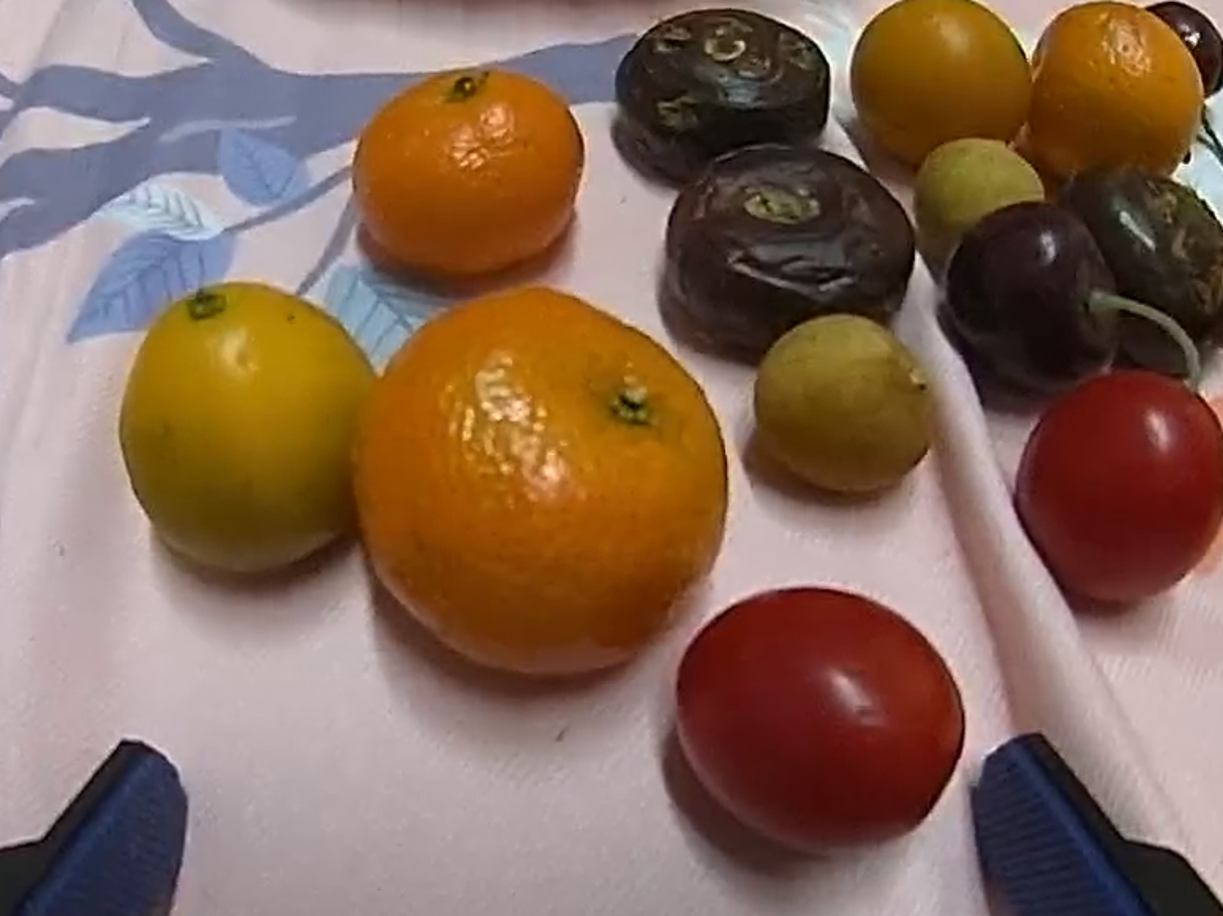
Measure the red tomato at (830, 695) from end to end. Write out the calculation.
Physical span ~ 2.7 cm
Endpoints: (745, 823), (887, 610)
Apparent span = sqrt((887 - 745)**2 + (823 - 610)**2) = 256 px
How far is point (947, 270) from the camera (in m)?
0.143
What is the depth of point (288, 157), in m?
0.184
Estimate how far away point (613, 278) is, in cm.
16.2
